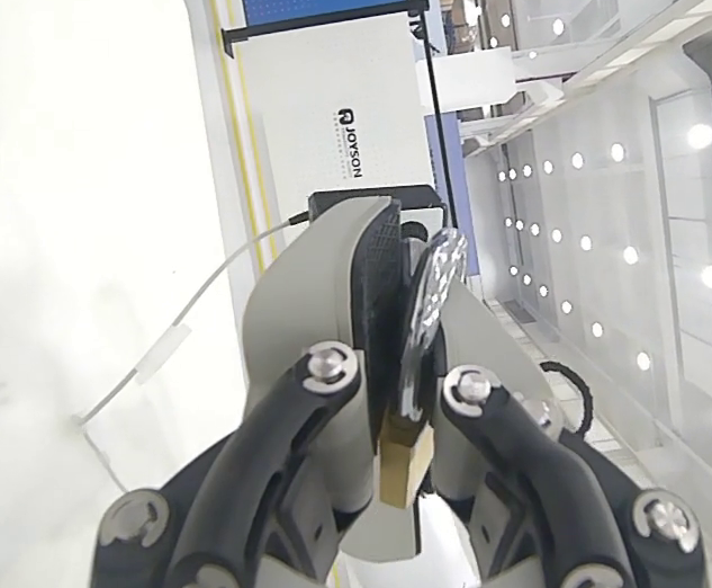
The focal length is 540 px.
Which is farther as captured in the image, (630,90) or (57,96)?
(630,90)

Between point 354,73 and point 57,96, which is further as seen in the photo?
point 354,73

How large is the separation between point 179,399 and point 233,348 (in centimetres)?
17.3

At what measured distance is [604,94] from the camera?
7.323 metres

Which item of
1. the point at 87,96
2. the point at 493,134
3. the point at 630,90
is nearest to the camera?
the point at 87,96

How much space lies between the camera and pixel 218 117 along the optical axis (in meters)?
2.871

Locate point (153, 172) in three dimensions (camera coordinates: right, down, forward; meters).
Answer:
(-0.190, -0.114, 0.515)

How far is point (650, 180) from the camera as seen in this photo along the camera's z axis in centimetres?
684.1

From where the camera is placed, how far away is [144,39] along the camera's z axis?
0.521 m

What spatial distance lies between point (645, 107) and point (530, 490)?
805.0 cm

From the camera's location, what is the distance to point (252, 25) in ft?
10.231

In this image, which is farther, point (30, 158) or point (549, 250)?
point (549, 250)

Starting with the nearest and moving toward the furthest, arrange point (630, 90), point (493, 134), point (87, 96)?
point (87, 96) → point (630, 90) → point (493, 134)

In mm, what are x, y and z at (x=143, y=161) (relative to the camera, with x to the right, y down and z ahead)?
(-193, -121, 499)

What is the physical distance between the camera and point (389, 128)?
10.427 ft

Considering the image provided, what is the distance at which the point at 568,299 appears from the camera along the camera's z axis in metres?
9.157

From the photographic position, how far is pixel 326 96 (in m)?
3.181

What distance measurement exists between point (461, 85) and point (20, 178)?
742.4 cm

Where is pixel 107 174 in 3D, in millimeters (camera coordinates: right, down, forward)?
(-196, -95, 435)

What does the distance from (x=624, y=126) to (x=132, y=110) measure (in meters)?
8.085

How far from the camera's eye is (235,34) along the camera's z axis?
10.243 ft

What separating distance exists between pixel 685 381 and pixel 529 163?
4.215m

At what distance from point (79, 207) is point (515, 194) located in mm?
9250
